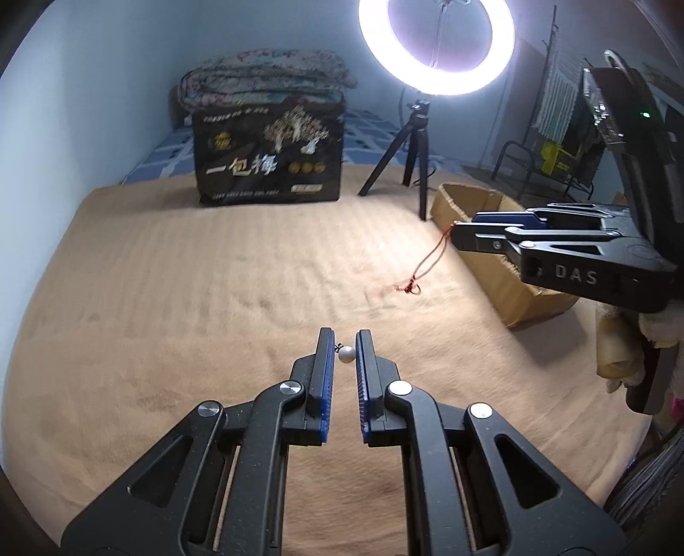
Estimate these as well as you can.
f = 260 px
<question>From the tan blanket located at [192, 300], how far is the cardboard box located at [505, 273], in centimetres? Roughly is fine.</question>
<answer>35 cm.</answer>
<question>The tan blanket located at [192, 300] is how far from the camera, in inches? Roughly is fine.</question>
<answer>10 in.</answer>
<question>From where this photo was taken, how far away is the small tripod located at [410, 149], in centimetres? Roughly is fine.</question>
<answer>45 cm.</answer>
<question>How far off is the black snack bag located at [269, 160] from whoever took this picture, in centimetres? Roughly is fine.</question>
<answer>37 cm.</answer>
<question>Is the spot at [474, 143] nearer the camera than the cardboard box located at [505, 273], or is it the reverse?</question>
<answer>The cardboard box located at [505, 273].</answer>
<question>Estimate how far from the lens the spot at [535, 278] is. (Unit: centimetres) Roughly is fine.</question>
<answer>9 cm.</answer>
